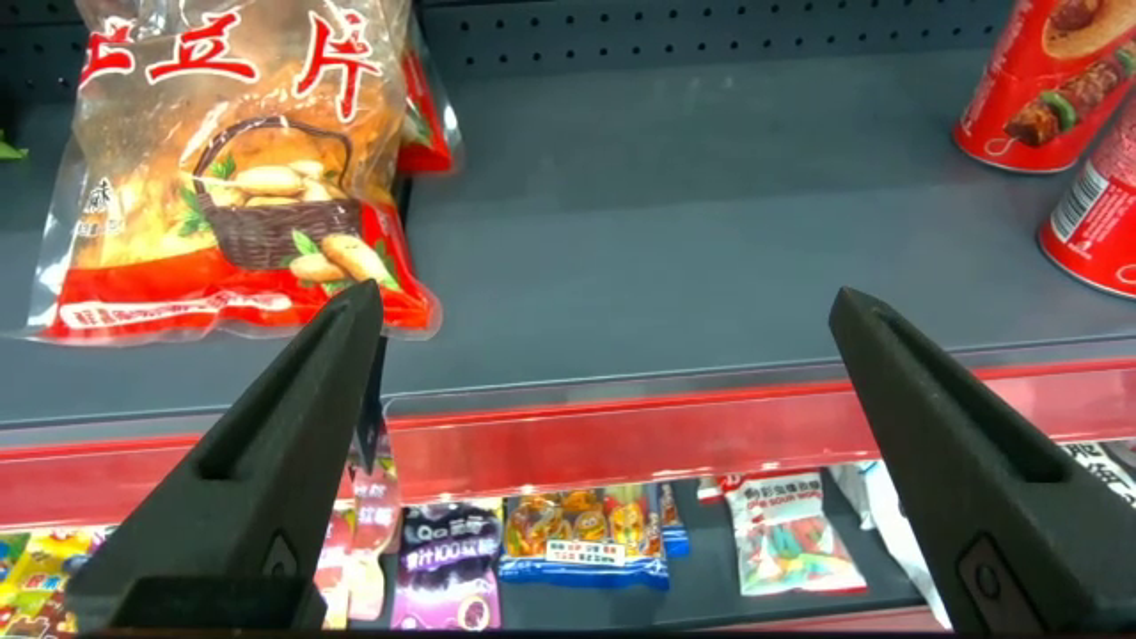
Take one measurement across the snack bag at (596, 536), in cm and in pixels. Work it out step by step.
Actual size ~ 14.6 cm
Edges: (506, 536), (661, 536)
Apparent size = 661 - 506 = 155 px
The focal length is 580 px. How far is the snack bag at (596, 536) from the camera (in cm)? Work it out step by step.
Distance = focal length * actual size / apparent size = 580 * 14.6 / 155 = 54.6 cm
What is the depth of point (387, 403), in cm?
23.0
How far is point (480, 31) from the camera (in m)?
0.40
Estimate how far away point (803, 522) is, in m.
0.55
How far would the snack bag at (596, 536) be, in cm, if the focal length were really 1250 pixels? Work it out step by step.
Distance = focal length * actual size / apparent size = 1250 * 14.6 / 155 = 117.7 cm
